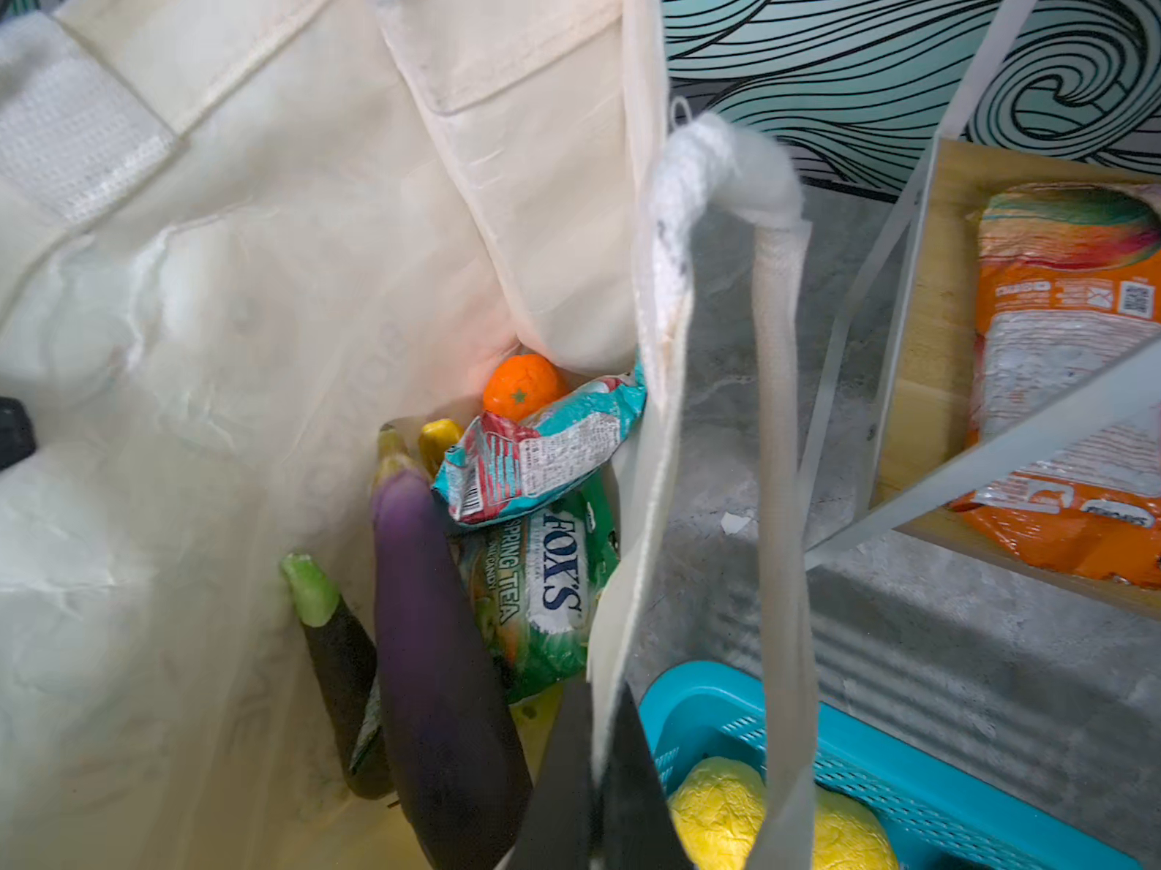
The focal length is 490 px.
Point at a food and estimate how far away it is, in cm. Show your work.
Position in the image: (524, 387)
Edges: (483, 408), (554, 366)
Size in pixels = √((554 - 483)² + (408 - 366)²) = 82 px
Physical size ≈ 3.9 cm
Depth = focal length · physical size / size in pixels = 490 · 3.9 / 82 = 23.3 cm
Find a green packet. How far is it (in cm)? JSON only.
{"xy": [538, 564], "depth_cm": 19.9}
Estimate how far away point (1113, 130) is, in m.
0.369
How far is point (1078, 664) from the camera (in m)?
0.308
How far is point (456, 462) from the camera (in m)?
0.204
